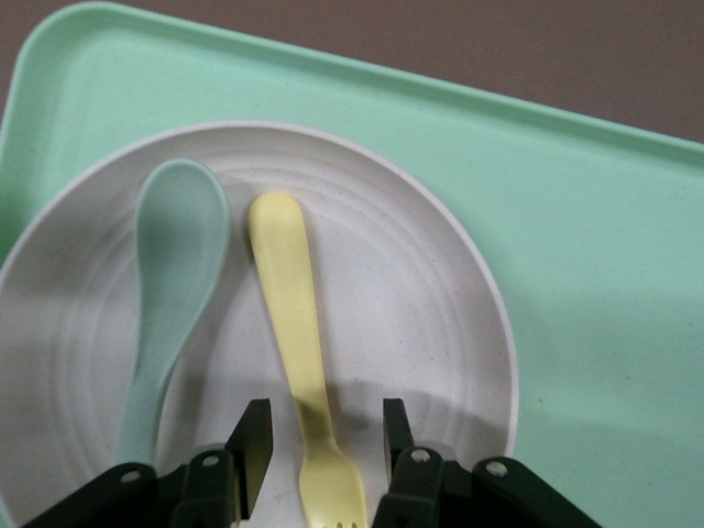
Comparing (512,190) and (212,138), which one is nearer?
(212,138)

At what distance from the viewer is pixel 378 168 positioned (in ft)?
0.50

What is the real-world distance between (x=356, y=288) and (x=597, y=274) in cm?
10.1

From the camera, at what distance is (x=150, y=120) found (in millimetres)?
178

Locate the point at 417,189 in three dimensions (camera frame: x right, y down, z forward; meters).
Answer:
(0.022, -0.027, 0.152)

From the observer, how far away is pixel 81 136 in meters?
0.18

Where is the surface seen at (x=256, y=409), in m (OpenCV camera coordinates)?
(-0.035, 0.051, 0.150)

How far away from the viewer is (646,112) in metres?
0.18

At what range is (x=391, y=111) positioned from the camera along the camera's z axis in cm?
17.9

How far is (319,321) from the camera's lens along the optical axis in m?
0.17

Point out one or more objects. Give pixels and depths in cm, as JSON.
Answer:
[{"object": "fork", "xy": [288, 286], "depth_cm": 16.6}, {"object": "plate", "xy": [418, 298], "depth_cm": 17.5}, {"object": "spoon", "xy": [177, 259], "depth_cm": 15.7}]

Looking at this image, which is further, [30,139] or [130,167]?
[30,139]

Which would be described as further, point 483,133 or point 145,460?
point 483,133

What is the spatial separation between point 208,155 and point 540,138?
135 millimetres

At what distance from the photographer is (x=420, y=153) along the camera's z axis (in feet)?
0.58

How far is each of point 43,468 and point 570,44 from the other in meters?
0.27

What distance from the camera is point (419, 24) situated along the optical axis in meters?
0.18

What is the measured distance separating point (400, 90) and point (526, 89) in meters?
0.05
